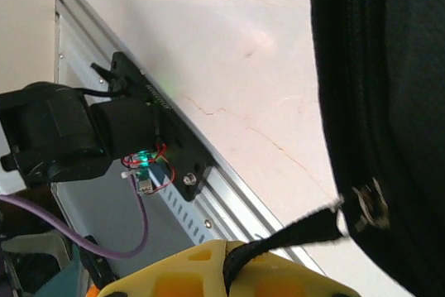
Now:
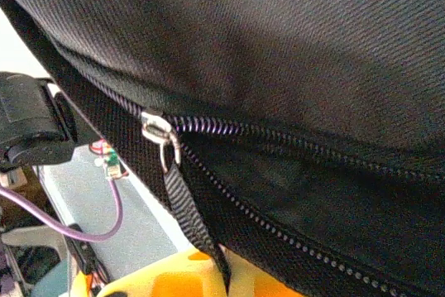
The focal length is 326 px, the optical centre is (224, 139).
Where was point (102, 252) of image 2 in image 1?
[119, 267]
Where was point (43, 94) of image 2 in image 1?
[84, 108]
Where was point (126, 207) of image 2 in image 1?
[152, 223]
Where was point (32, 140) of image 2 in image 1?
[76, 156]
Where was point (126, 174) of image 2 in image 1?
[157, 189]
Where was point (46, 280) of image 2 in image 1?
[46, 289]
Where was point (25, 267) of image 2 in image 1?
[23, 275]
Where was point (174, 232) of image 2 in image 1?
hidden
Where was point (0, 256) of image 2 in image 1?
out of view
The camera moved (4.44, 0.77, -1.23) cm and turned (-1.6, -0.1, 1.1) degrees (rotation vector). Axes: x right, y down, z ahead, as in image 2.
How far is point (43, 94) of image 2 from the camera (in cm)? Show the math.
Match in image 1: (84, 108)
Lens distortion: small
Corrected for the turn = (84, 108) rotated by (1.6, 0.1, -1.1) degrees = (84, 102)
Shift in x = 84 - 43 = 41 px
Pixels from centre = 84 - 224 = -140 px
Depth = (focal length × move right - pixels from centre × move ahead) / shift = (326 × 4.44 - (-140) × (-1.23)) / 41 = (1447.44 - 172.2) / 41 = 1275.24 / 41 = 31.1 cm
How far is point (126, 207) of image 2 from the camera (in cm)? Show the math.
Match in image 1: (152, 223)
Lens distortion: small
Corrected for the turn = (152, 223) rotated by (1.6, 0.1, -1.1) degrees = (155, 215)
Shift in x = 155 - 126 = 29 px
Pixels from centre = 155 - 224 = -69 px
Depth = (focal length × move right - pixels from centre × move ahead) / shift = (326 × 4.44 - (-69) × (-1.23)) / 29 = (1447.44 - 84.87) / 29 = 1362.57 / 29 = 47.0 cm
